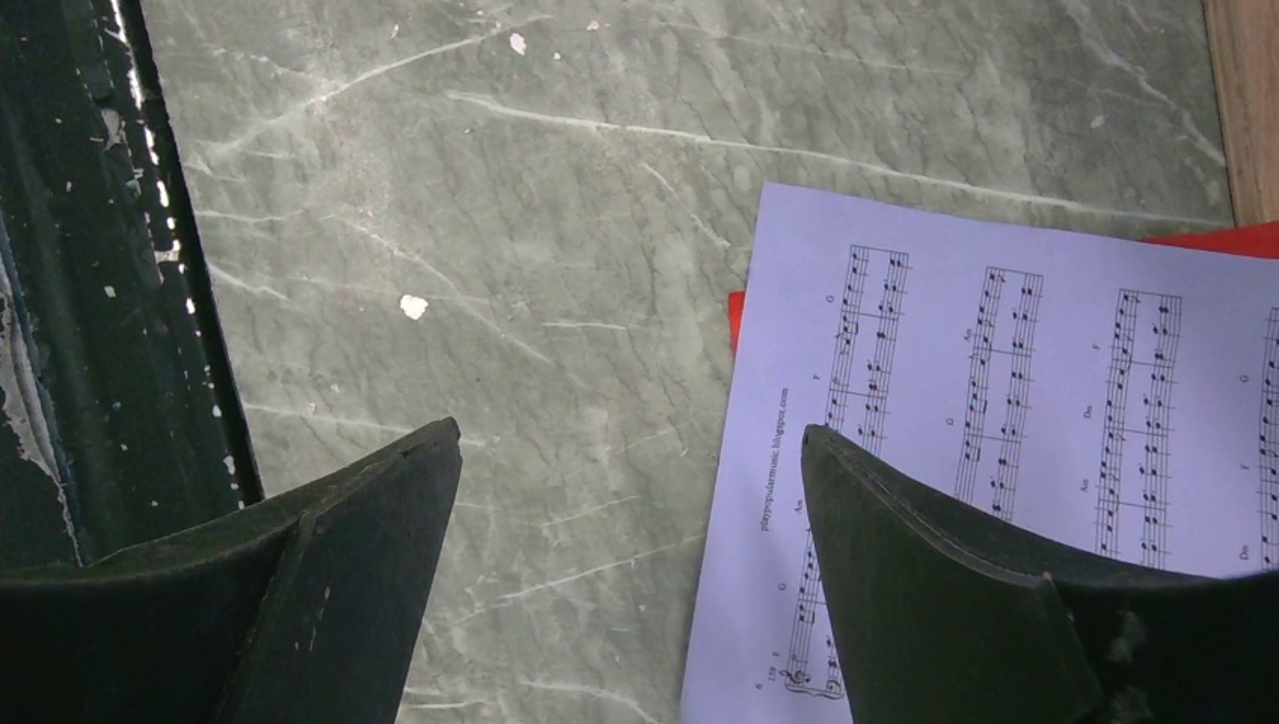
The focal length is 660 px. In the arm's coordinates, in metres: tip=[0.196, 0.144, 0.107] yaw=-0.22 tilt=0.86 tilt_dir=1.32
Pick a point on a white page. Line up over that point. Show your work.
White page: pixel (1187, 513)
Where the gripper would land: (630, 404)
Offset right in the image ≈ 0.202 m
Offset up in the image ≈ -0.039 m
Image right, in the arm's axes = (cos(yaw), sin(yaw)) = (cos(-0.22), sin(-0.22)) = (0.976, -0.218)
Image up, in the arm's axes = (-sin(yaw), cos(yaw)) = (0.218, 0.976)
Move = offset right × image right + offset up × image up = 0.202 × (0.976, -0.218) + (-0.039) × (0.218, 0.976) = (0.189, -0.082) m
New position = tip + move = (0.196, 0.144) + (0.189, -0.082) = (0.385, 0.062) m
Length of the move = √(0.189² + (-0.082)²) = 0.206 m
Lined up before the move (within 0.02 m)? 0.206 ≥ 0.02, so no
